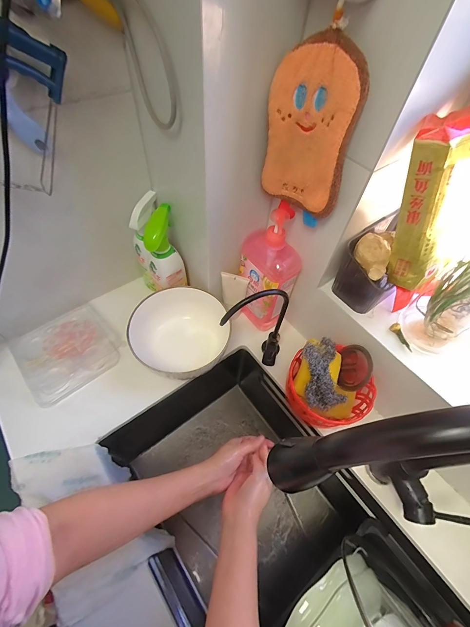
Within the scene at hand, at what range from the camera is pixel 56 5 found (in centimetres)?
29.7

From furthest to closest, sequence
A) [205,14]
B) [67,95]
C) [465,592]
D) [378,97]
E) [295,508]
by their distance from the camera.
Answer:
[295,508] → [465,592] → [67,95] → [378,97] → [205,14]

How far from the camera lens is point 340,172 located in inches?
14.85

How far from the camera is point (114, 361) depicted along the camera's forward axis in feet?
1.973

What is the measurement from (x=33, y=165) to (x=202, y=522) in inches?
30.32

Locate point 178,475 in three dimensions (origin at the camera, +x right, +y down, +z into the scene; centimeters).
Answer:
(-8.6, 24.8, 43.6)

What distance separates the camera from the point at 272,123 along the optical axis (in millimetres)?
381

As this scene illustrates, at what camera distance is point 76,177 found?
19.30 inches

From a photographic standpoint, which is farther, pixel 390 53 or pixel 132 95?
pixel 132 95

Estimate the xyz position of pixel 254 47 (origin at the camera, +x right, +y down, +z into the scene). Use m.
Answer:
(0.022, -0.298, 0.318)

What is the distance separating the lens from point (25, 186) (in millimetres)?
426

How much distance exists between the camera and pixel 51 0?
29.3 cm

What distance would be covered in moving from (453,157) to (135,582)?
701 mm

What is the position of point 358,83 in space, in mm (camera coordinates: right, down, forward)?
(132, -246, 304)

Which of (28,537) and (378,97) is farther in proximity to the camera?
(378,97)

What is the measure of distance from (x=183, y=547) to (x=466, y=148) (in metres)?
0.947

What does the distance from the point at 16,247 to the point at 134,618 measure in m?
0.585

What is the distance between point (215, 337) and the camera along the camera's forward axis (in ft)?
2.089

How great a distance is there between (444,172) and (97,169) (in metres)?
0.541

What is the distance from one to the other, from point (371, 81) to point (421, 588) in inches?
29.56

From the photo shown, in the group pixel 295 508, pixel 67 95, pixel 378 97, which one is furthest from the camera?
pixel 295 508

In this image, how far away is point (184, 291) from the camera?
0.621 m
